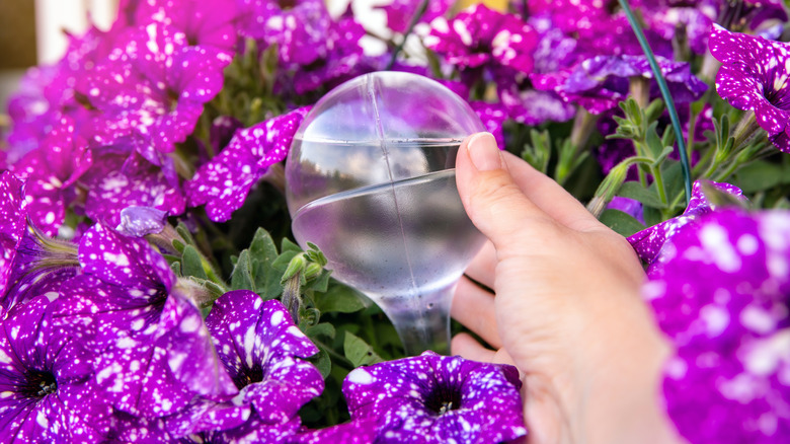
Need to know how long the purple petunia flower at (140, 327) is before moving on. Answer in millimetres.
~69 millimeters
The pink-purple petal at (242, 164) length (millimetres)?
~68 millimeters
